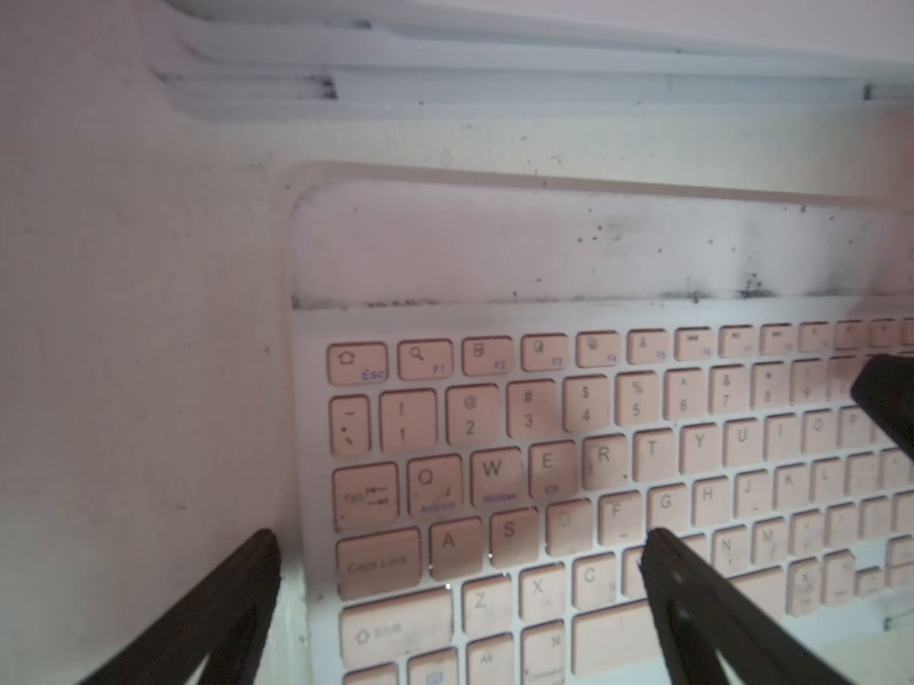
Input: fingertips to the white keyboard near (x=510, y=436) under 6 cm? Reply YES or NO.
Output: YES
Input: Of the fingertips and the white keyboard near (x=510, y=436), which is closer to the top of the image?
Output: the white keyboard near (x=510, y=436)
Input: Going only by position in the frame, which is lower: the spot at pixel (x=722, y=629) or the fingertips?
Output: the spot at pixel (x=722, y=629)
